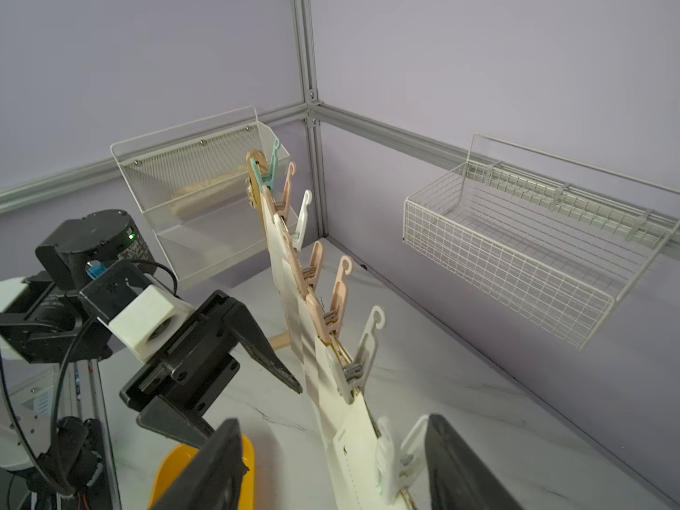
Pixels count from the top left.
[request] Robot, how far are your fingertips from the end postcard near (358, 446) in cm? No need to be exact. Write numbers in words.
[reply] thirteen centimetres
